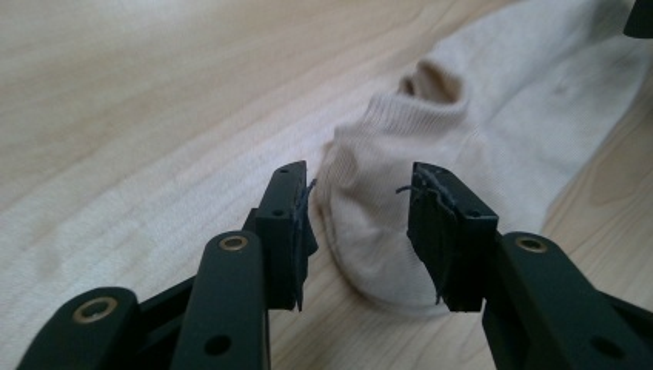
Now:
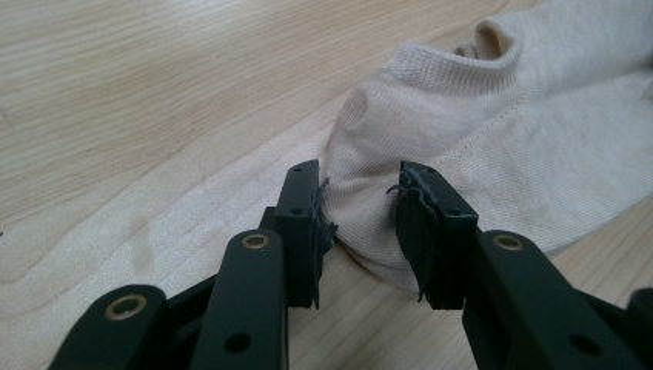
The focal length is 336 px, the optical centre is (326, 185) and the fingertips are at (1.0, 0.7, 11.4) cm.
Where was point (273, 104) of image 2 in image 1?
[192, 106]
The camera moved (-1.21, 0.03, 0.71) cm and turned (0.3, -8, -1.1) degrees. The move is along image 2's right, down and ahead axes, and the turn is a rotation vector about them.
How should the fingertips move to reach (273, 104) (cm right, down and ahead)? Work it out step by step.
Same point in image 1: (192, 106)
Lens distortion: small
Without the rotation = (192, 106) rotated by (-0.3, 8, 1.1) degrees = (245, 109)
Shift in x = 245 - 273 = -28 px
Pixels from centre = 245 - 326 = -81 px
Depth = (focal length × move right - pixels from centre × move ahead) / shift = (336 × (-1.21) - (-81) × 0.71) / (-28) = (-406.56 - (-57.51)) / (-28) = -349.05 / (-28) = 12.5 cm
Right of the camera = (x - centre x) × depth / focal length = (273 - 326) × 12.5 / 336 = -2.0 cm
Down from the camera = (y - centre y) × depth / focal length = (104 - 185) × 12.5 / 336 = -3.0 cm
Offset = (right, down, depth) - fingertips = (-2.0, -3.0, 12.5) - (1.0, 0.7, 11.4) = (-3.0, -3.7, 1.1) cm
Between the fingers? no
